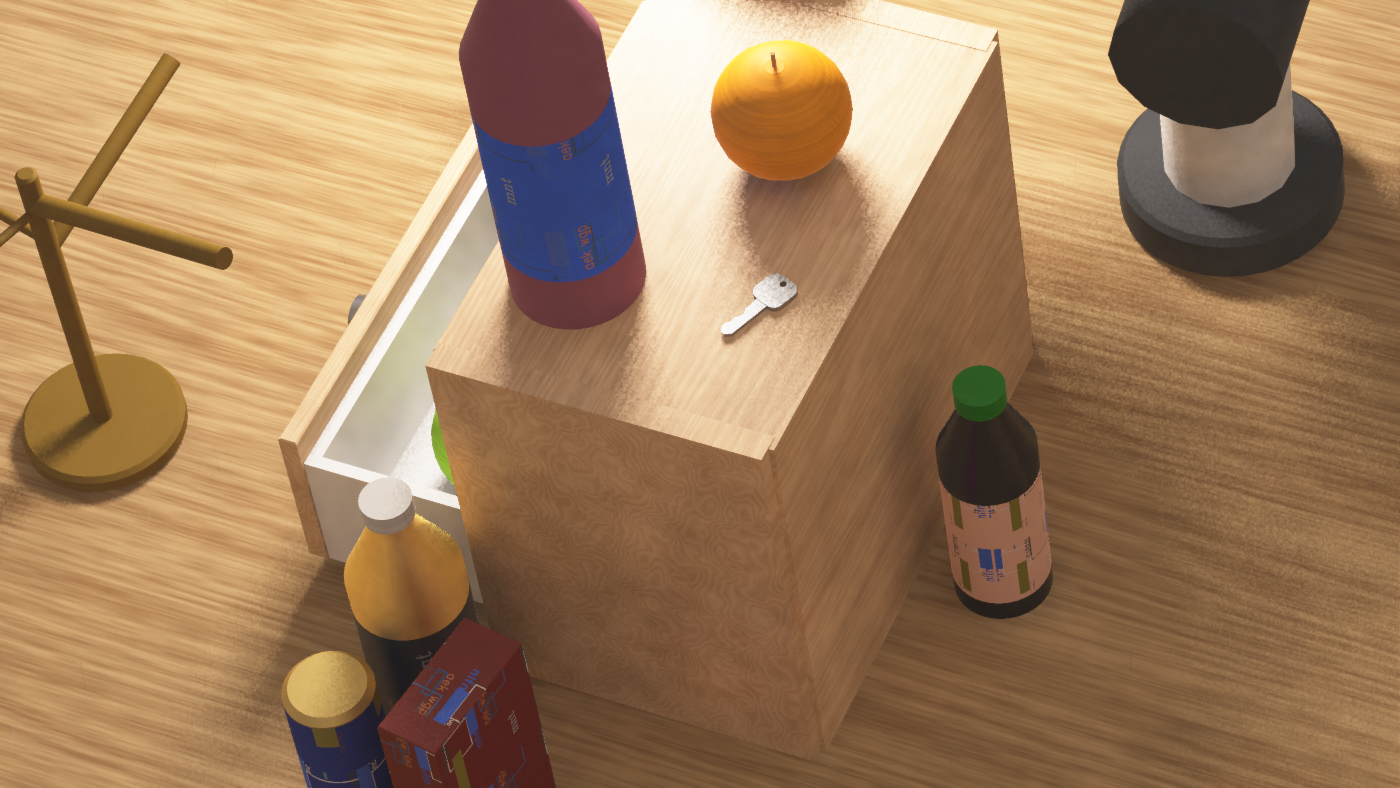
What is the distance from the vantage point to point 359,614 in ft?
10.31

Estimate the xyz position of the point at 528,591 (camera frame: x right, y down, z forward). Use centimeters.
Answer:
(-9.8, 11.2, 320.2)

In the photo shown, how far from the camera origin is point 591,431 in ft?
10.00

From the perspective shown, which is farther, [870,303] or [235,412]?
[235,412]

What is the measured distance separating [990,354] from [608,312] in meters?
0.32

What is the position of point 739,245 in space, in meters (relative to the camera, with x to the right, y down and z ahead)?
(0.022, -0.082, 3.098)

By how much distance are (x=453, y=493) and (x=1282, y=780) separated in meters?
0.53

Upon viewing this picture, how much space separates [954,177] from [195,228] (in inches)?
23.11

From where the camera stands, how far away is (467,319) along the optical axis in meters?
3.09

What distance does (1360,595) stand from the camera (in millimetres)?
3239

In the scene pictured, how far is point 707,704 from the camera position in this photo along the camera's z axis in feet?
10.54

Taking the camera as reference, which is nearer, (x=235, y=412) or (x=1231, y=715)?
(x=1231, y=715)

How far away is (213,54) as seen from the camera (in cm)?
362.2

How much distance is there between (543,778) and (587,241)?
328 mm

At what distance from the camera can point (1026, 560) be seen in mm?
3224

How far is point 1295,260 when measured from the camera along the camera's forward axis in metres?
3.40

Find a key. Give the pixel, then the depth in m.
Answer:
[763, 301], 3.066 m
